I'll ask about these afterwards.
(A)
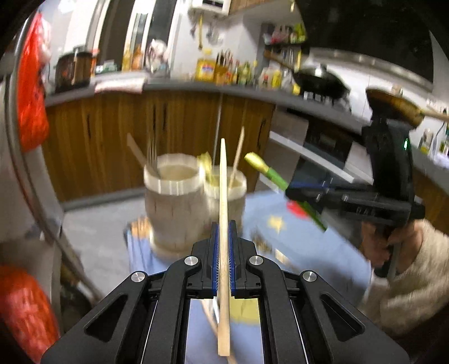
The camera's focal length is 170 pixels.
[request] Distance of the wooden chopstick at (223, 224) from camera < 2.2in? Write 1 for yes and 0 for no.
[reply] 0
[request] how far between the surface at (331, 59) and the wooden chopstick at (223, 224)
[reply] ~52.7in
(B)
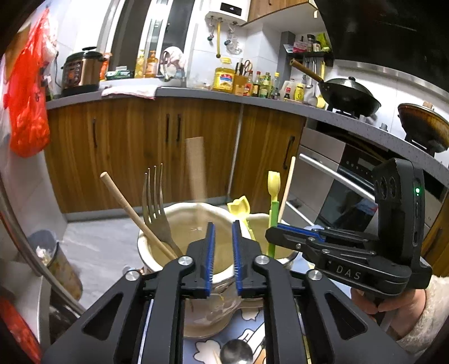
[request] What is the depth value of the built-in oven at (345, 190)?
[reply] ~18.7in
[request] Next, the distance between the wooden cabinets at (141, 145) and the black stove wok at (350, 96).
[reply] ~41.9in
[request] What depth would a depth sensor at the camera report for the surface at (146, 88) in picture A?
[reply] ~30.0in
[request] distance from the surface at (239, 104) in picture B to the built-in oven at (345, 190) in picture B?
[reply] ~30.0in
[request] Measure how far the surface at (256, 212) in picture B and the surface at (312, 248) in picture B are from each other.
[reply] ~34.0in
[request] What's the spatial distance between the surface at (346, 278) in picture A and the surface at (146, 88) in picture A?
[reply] ~43.7in
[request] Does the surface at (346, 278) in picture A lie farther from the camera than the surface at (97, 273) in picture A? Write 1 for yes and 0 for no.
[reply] 0
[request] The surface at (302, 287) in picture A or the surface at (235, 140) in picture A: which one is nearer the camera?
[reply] the surface at (302, 287) in picture A
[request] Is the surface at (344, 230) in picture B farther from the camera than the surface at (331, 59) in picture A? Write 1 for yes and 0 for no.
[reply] 0
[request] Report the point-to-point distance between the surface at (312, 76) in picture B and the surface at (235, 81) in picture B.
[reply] ~31.0in
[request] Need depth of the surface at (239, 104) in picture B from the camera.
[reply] ~37.6in
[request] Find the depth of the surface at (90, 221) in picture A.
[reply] ~33.7in
